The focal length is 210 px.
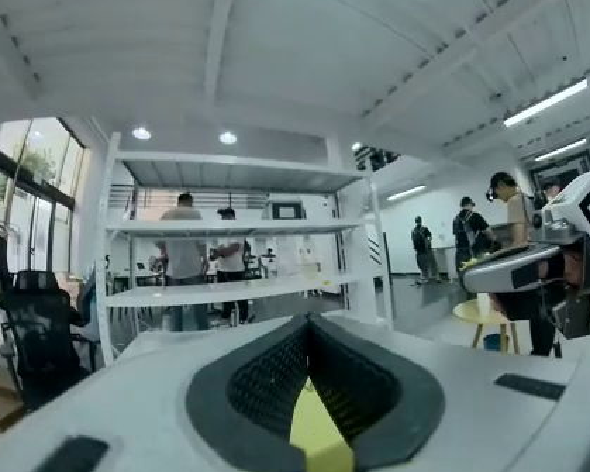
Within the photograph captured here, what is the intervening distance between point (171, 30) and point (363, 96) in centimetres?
201.9

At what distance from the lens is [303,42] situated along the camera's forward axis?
4.426ft

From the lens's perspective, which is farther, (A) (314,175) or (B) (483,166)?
(B) (483,166)

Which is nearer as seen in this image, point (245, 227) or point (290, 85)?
point (245, 227)

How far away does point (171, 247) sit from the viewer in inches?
84.13

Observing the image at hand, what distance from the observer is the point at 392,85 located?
1844mm

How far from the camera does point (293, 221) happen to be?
142.0 centimetres

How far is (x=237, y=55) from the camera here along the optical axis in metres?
1.417

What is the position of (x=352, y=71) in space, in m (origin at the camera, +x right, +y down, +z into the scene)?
(0.562, -1.598, 1.676)

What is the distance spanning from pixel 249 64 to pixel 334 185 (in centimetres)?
138.8

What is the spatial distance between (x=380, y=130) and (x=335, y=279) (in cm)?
228.3

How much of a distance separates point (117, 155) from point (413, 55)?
2536 millimetres

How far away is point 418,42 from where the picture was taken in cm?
126.1

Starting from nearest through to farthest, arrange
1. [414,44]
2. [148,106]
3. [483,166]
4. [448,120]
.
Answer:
[414,44] < [148,106] < [448,120] < [483,166]

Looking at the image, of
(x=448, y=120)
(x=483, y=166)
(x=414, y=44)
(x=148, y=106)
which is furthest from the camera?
(x=483, y=166)

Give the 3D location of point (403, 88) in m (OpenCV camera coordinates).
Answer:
(1.156, -1.549, 1.786)

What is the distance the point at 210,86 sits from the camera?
1.554 metres

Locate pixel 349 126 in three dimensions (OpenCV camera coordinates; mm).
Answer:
(688, -1367, 2398)

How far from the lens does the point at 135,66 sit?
129.8 centimetres

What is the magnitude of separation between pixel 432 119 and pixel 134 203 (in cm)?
367.5

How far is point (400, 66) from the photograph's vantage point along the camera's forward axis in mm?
1576

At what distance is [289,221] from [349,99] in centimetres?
175.2
